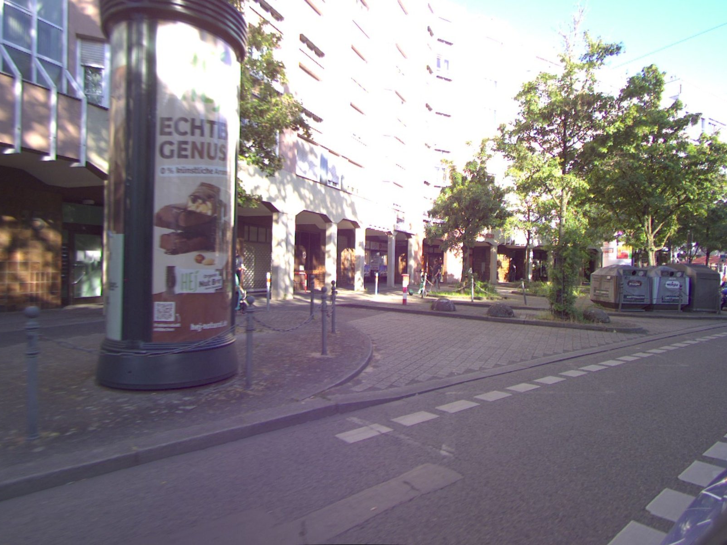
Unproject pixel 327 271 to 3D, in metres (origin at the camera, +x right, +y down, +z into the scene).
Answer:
(-1.61, -0.05, 20.31)

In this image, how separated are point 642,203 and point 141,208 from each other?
65.2 feet

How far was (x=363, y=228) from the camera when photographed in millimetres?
27505

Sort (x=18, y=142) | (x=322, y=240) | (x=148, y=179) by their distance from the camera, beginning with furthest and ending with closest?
1. (x=322, y=240)
2. (x=18, y=142)
3. (x=148, y=179)

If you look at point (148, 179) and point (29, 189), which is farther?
point (29, 189)

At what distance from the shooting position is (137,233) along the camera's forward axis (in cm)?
486

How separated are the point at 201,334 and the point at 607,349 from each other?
25.4 ft

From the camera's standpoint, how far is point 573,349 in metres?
8.84

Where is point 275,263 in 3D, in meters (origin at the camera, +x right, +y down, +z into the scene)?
(-3.28, -0.31, 16.60)

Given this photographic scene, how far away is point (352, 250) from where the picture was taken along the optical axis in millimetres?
27845

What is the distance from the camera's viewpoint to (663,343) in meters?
10.1

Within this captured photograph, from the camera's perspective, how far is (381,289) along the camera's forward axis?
2316cm

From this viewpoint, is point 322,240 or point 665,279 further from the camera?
point 322,240

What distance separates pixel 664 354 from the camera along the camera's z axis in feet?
27.8

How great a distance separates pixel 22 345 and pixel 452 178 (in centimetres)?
1908

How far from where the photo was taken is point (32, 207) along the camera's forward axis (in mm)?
11088

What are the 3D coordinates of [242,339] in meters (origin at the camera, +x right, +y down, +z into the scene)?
(-2.14, 1.14, 7.95)

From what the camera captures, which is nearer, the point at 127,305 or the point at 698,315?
the point at 127,305

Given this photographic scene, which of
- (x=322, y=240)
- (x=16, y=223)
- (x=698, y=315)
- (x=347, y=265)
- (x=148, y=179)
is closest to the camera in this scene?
(x=148, y=179)

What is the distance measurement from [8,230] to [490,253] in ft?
120

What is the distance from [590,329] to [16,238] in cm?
1440

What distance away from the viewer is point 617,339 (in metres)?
10.2

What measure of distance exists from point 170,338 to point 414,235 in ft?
87.5
